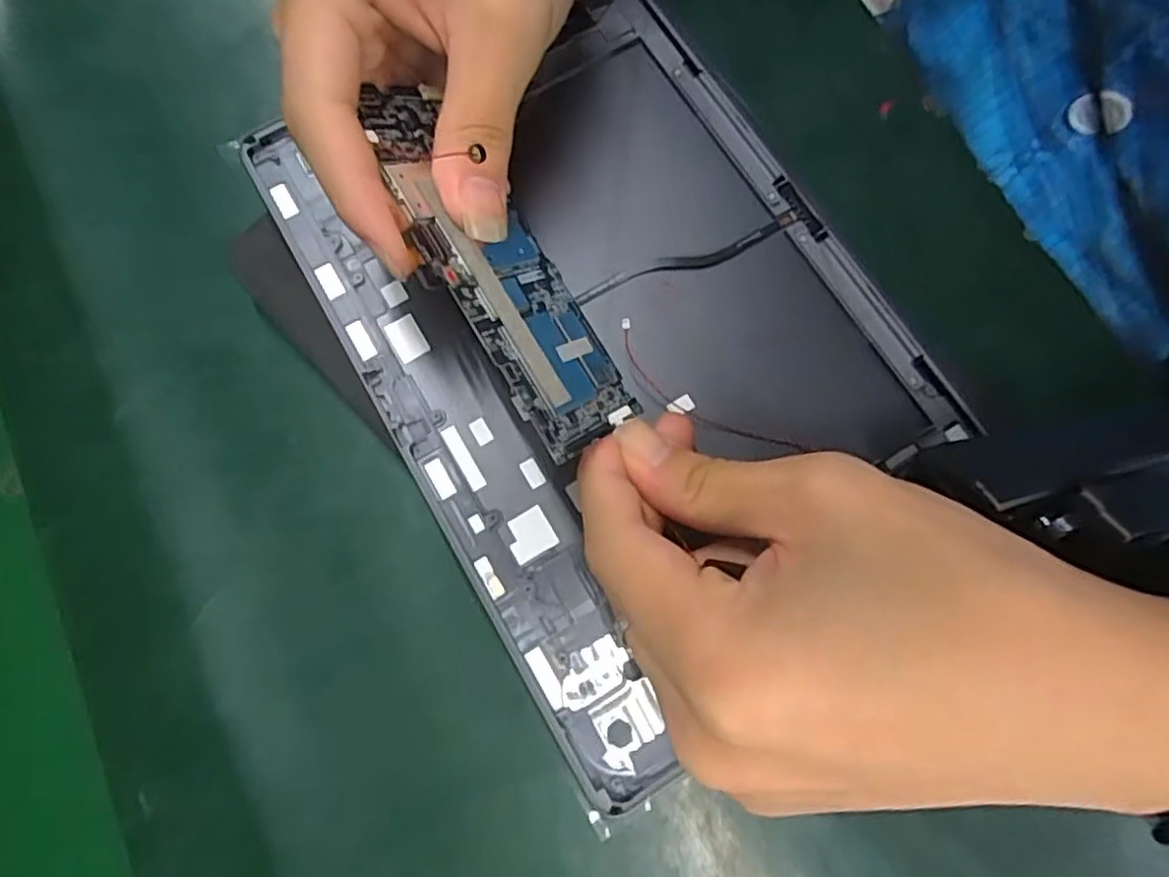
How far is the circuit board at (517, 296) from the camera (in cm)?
20.0
